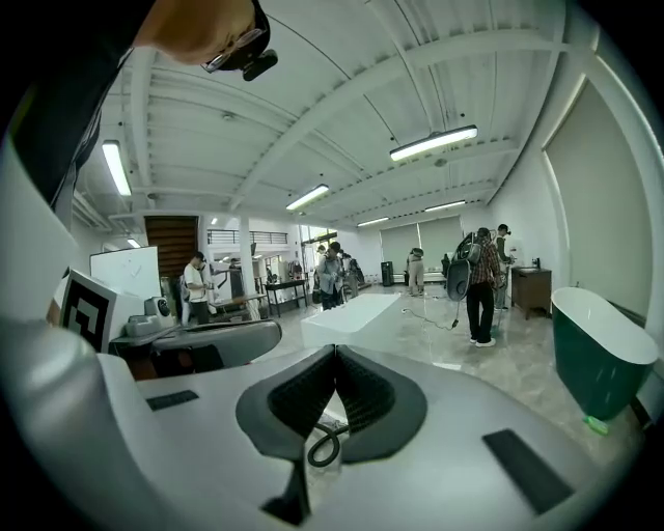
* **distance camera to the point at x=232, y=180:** 2.383 meters.
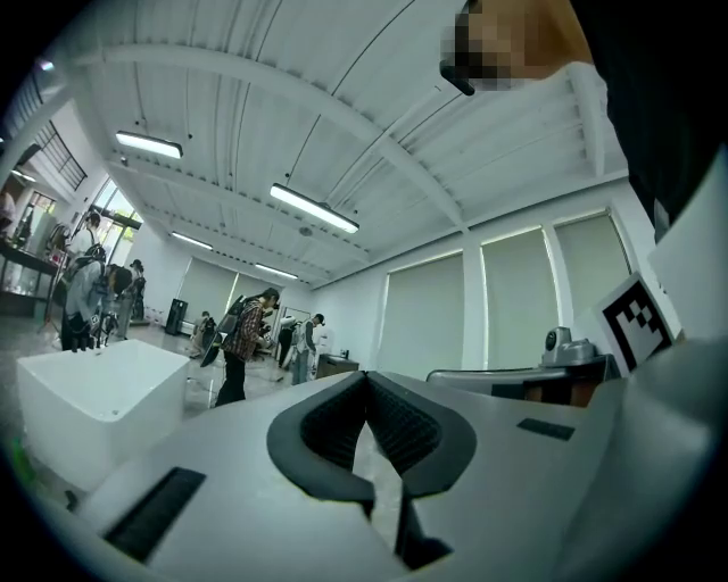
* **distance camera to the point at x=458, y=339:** 1.981 meters.
